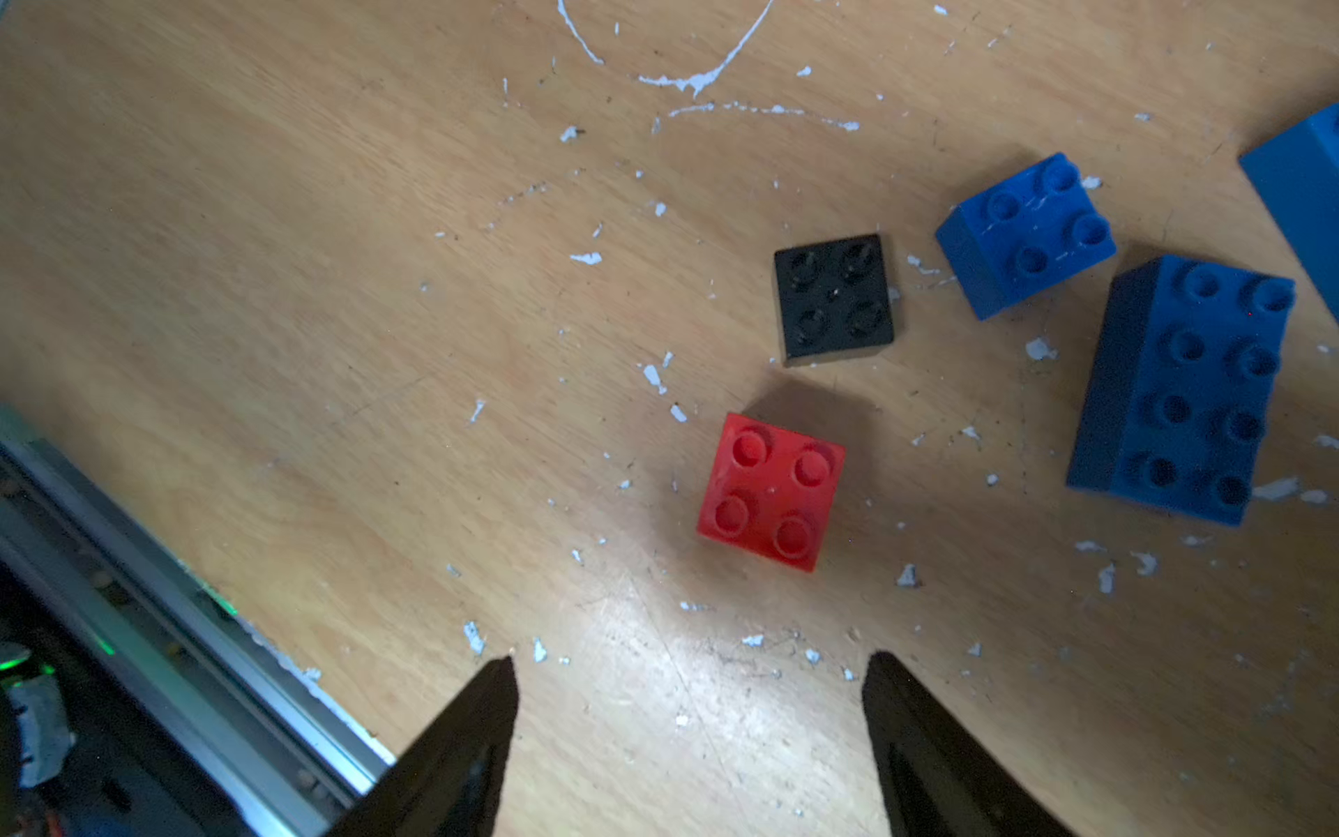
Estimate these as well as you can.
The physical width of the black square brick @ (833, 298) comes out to 1.2 inches.
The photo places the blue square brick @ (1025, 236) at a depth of 5.3 inches.
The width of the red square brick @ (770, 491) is 1.2 inches.
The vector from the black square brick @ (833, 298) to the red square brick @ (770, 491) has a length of 2.3 inches.
